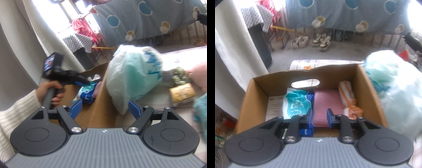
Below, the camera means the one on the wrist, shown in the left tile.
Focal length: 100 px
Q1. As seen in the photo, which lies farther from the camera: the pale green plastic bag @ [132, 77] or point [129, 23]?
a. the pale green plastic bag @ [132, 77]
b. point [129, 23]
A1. b.

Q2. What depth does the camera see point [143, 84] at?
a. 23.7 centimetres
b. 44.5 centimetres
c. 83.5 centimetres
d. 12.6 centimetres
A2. a.

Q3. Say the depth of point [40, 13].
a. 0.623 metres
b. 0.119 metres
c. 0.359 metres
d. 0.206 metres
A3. a.

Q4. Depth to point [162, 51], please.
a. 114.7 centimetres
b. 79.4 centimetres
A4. a.

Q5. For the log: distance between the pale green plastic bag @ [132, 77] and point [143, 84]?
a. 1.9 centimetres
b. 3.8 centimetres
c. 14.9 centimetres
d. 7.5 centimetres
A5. b.

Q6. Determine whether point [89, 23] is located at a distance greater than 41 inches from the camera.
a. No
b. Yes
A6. b.

